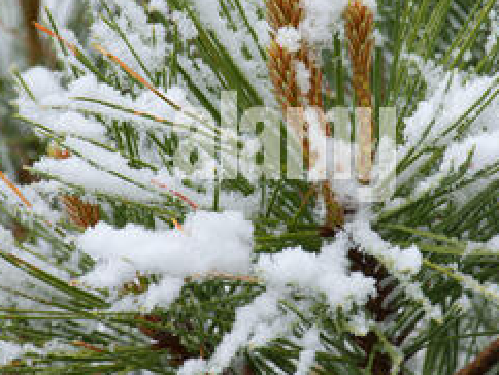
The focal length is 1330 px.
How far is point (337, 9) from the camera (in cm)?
34.7
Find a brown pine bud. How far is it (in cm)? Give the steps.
Position in the image: (75, 200)
Edge pixels: (50, 145), (89, 227)
Size in the image = √((89 - 50)² + (227 - 145)²) = 91 px
Actual size ≈ 2.7 cm
Depth = focal length · actual size / size in the image = 1330 · 2.7 / 91 = 39.5 cm
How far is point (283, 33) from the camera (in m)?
0.342
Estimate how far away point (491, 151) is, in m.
0.345
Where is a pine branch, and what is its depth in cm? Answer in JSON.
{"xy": [475, 369], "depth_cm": 42.0}
